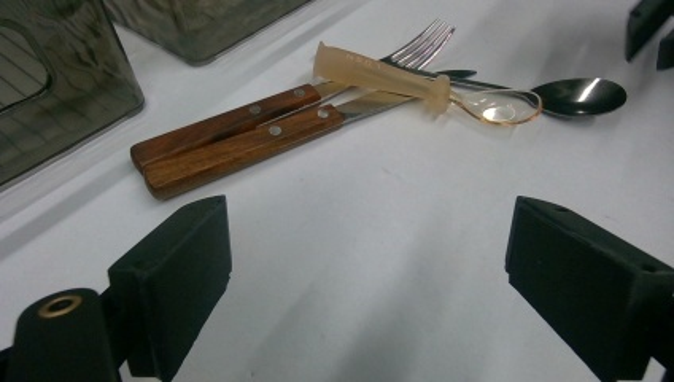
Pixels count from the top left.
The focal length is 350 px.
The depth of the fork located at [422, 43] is 24.6 cm.
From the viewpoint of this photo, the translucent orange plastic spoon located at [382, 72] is 19.2 cm away.
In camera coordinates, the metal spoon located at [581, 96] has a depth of 20.4 cm.
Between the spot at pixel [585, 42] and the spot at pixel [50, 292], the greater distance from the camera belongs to the spot at pixel [585, 42].
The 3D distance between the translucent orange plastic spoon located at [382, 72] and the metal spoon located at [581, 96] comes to 12.1 cm.
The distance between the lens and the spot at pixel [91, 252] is 13.7 cm.
